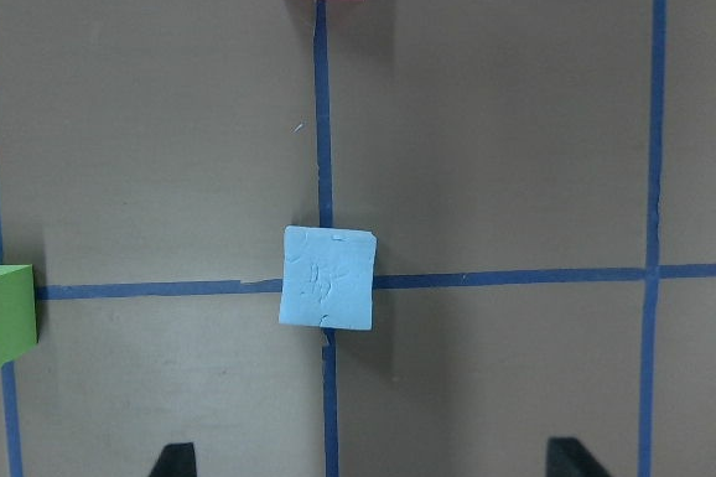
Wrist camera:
How far does the arm still need to advance before the fingertips are even with the block seen at (328, 263), in cm?
=> 20.5cm
The block seen at (328, 263): lateral and vertical shift needed to align the TCP, in cm?
=> 1.0cm to the left, 2.4cm up
